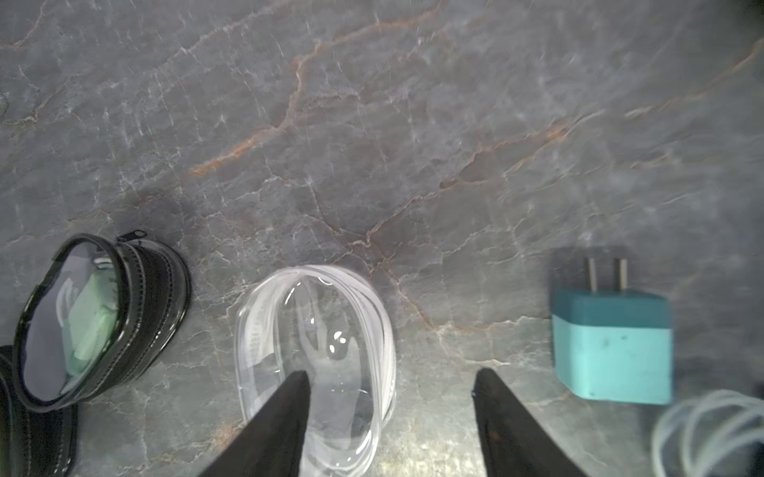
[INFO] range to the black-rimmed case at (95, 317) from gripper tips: 17.7 centimetres
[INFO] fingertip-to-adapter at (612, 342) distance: 10.7 centimetres
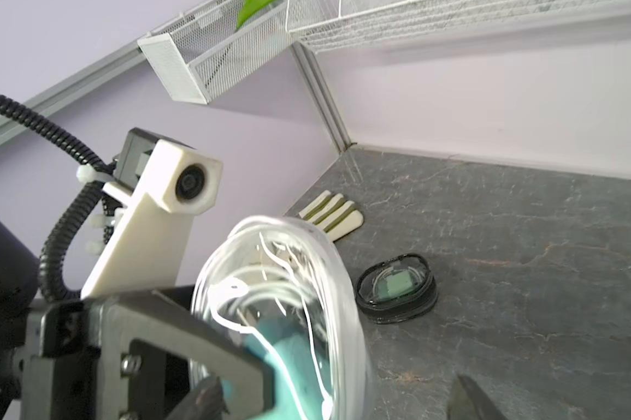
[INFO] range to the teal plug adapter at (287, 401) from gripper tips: 4.6 centimetres
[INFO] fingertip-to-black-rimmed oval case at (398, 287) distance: 38.7 centimetres
